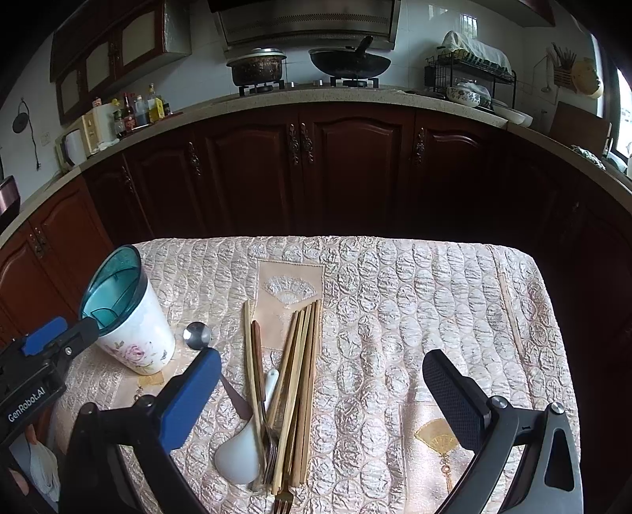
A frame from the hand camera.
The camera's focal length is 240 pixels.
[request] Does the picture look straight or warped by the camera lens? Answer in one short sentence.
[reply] The picture looks warped, with the kitchen counter bending in a curve like a wide-angle lens would show.
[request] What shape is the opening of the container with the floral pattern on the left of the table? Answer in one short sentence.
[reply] The opening of the container is round.
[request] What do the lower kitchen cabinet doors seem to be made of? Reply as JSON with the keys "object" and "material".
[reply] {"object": "lower kitchen cabinet doors", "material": "wood"}
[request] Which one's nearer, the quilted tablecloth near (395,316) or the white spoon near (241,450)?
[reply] the white spoon
